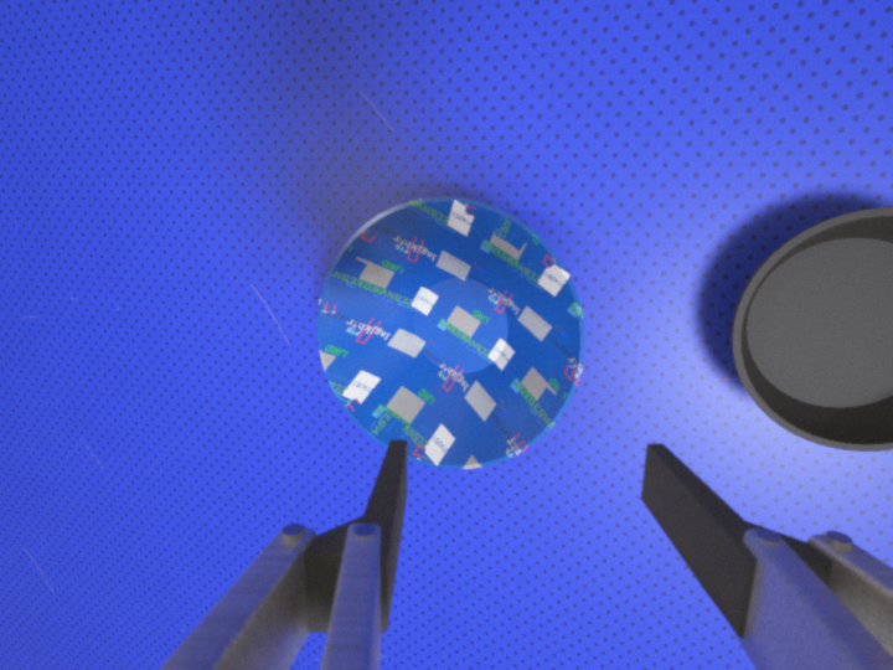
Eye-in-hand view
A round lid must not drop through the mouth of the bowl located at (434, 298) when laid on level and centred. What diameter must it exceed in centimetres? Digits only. 15.7
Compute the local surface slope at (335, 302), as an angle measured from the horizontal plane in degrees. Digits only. 47
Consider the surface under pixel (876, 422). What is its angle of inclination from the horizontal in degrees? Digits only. 65
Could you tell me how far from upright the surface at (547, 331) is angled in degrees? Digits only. 46
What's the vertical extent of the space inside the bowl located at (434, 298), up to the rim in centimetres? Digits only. 4.5
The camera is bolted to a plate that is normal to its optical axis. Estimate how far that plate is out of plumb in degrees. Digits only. 71
